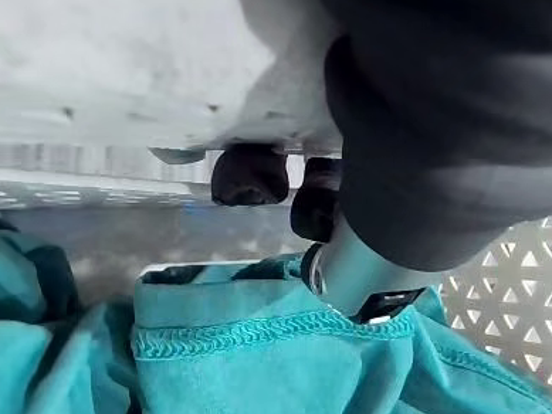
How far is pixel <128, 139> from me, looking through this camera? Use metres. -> 0.076 metres
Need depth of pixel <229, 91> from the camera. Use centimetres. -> 6.4 centimetres
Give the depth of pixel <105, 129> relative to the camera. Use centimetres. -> 7.2 centimetres
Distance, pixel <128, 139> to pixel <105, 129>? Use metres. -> 0.005 metres
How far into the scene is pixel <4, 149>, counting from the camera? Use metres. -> 0.082 metres
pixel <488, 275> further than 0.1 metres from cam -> Yes
